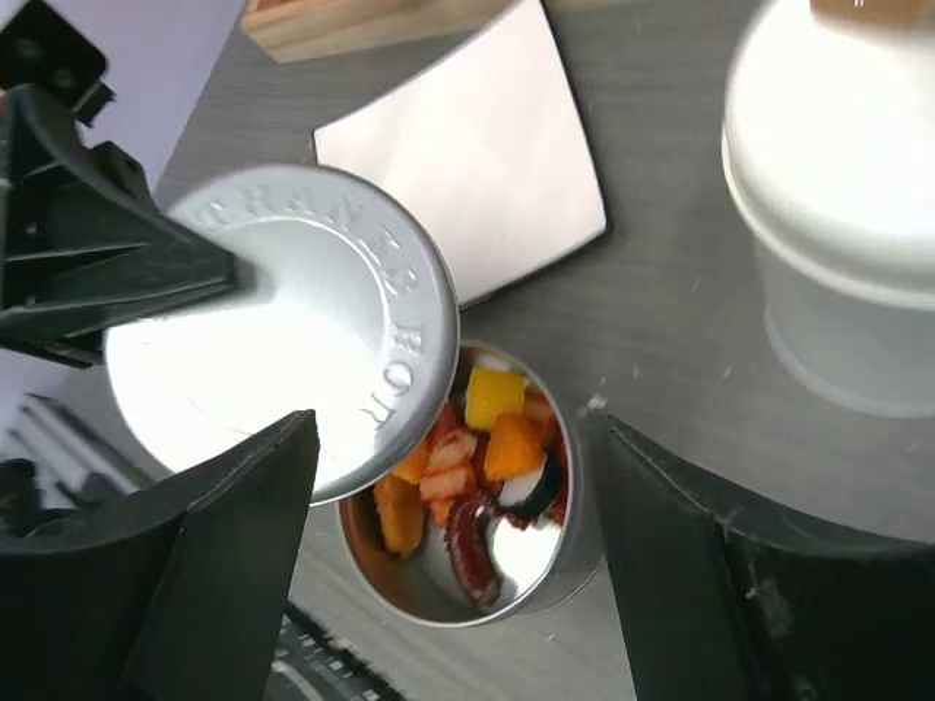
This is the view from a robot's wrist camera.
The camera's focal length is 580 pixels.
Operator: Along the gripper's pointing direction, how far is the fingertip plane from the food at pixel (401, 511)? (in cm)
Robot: ~5.6 cm
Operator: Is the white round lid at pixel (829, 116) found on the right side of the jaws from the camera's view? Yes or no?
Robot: Yes
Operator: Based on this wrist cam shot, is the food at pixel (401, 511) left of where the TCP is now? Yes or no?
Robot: Yes
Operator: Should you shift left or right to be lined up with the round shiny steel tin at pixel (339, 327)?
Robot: Left
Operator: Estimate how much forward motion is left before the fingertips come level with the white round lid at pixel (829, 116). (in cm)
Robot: ~4.9 cm
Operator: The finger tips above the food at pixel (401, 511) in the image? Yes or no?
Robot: Yes
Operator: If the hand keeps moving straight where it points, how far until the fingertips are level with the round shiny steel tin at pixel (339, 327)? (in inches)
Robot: ~2.3 in
